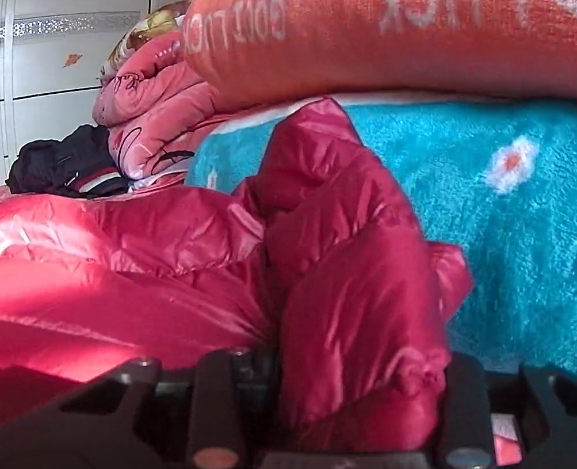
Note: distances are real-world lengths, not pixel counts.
Q: how far away is the spot at pixel (110,166) from the spot at pixel (76,149)
Tell me briefly.
A: Approximately 4.3 inches.
Q: how far away is the spot at pixel (80,61) from the spot at pixel (141,113)
Tell me briefly.
A: Approximately 63.5 inches.
Q: how far away is the spot at pixel (525,106) from the spot at pixel (50,59)
Tell me briefly.
A: Approximately 97.1 inches.
Q: The spot at pixel (76,149) vs the spot at pixel (50,59), which is nearer the lens? Tell me briefly.
A: Closer: the spot at pixel (76,149)
Q: Compared to the spot at pixel (525,106), how much farther from the lens is the spot at pixel (80,61)? Tell me briefly.
A: Approximately 74.2 inches.
